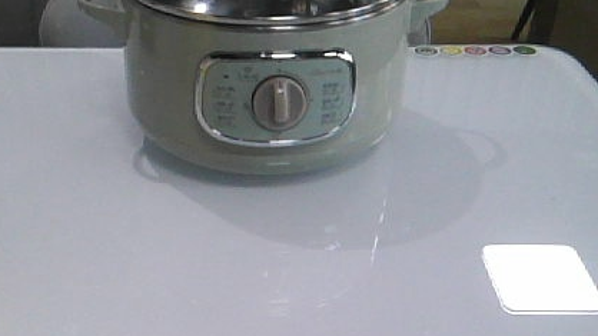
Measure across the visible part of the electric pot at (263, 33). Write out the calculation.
Real span: about 26.3 cm
Edges: (85, 10), (402, 77)
Apparent span = sqrt((402 - 85)^2 + (77 - 10)^2) = 324 px
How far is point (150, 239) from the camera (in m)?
0.525
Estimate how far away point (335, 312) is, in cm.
45.5
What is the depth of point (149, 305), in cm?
46.6
